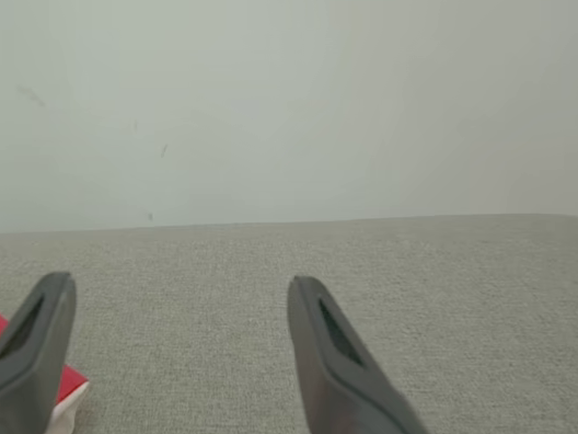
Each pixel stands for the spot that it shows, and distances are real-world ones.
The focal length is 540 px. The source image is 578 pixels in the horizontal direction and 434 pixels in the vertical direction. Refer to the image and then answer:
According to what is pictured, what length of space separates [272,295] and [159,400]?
0.361 ft

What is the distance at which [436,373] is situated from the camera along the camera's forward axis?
0.942 feet

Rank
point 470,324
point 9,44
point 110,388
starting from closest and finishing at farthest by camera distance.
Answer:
1. point 110,388
2. point 470,324
3. point 9,44

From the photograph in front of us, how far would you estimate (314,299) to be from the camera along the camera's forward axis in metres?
0.098

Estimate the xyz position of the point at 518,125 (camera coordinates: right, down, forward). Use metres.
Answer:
(0.272, -0.111, 0.711)

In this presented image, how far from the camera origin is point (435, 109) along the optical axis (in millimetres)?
690

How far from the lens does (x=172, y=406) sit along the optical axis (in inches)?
9.83

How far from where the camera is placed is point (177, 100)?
25.59 inches

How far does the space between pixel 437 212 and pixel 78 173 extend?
47.7cm

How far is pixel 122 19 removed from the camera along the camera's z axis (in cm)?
60.1

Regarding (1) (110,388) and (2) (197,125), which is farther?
(2) (197,125)

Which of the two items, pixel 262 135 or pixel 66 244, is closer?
pixel 66 244

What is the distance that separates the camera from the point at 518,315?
34.2cm

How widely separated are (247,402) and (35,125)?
53.3cm

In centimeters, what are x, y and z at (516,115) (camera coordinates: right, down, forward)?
(26.8, -12.2, 70.5)

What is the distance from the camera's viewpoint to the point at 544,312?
1.138 ft

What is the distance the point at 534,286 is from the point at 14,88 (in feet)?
1.924

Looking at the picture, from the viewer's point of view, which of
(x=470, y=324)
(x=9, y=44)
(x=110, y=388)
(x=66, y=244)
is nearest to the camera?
(x=110, y=388)

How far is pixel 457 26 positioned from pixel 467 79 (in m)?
0.064

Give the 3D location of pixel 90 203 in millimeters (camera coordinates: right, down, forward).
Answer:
(-269, -18, 699)

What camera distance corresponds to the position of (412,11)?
0.636 m

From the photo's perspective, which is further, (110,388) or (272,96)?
(272,96)

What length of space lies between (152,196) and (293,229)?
0.326 metres
